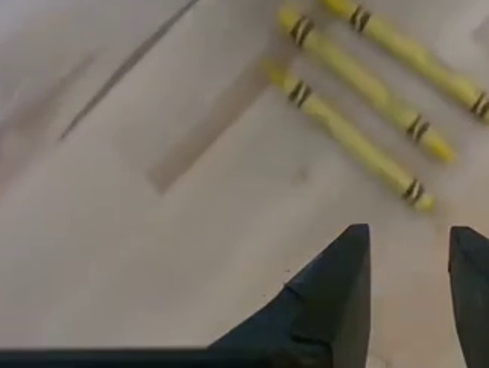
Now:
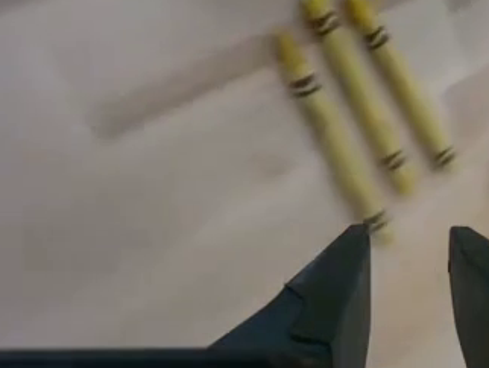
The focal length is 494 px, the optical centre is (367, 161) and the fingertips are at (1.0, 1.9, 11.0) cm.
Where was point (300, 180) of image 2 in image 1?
[328, 176]
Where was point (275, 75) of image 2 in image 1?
[274, 94]
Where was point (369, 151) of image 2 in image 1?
[389, 128]
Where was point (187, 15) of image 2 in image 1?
[186, 77]
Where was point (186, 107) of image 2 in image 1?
[208, 147]
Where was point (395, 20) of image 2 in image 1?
out of view
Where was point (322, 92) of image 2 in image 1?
[313, 94]
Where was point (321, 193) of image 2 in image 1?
[352, 181]
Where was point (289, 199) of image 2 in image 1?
[316, 195]
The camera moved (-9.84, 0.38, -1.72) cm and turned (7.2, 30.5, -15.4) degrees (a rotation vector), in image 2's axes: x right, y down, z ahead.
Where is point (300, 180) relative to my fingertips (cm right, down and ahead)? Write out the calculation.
Match in image 1: (328, 176)
Lens distortion: small
Without the rotation = (328, 176) rotated by (-7.2, -30.5, 15.4) degrees = (9, 195)
Shift in x = 9 - 300 = -291 px
Pixels from centre = 9 - 367 = -358 px
Depth = (focal length * move right - pixels from centre * move ahead) / shift = (494 * (-9.84) - (-358) * (-1.72)) / (-291) = (-4860.96 - 615.76) / (-291) = -5476.72 / (-291) = 18.8 cm
Right of the camera = (x - centre x) * depth / focal length = (300 - 367) * 18.8 / 494 = -2.5 cm
Down from the camera = (y - centre y) * depth / focal length = (180 - 161) * 18.8 / 494 = 0.7 cm
From the fingertips = (right, down, depth) - fingertips = (-2.5, 0.7, 18.8) - (1.0, 1.9, 11.0) = (-3.5, -1.2, 7.8) cm
Between the fingers? no
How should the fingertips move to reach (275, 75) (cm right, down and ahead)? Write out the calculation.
Match in image 1: (274, 94)
Lens distortion: small
Without the rotation = (274, 94) rotated by (-7.2, -30.5, 15.4) degrees = (-35, 77)
Shift in x = -35 - 275 = -310 px
Pixels from centre = -35 - 367 = -402 px
Depth = (focal length * move right - pixels from centre * move ahead) / shift = (494 * (-9.84) - (-402) * (-1.72)) / (-310) = (-4860.96 - 691.44) / (-310) = -5552.4 / (-310) = 17.9 cm
Right of the camera = (x - centre x) * depth / focal length = (275 - 367) * 17.9 / 494 = -3.3 cm
Down from the camera = (y - centre y) * depth / focal length = (75 - 161) * 17.9 / 494 = -3.1 cm
From the fingertips = (right, down, depth) - fingertips = (-3.3, -3.1, 17.9) - (1.0, 1.9, 11.0) = (-4.3, -5.0, 6.9) cm
Between the fingers? no
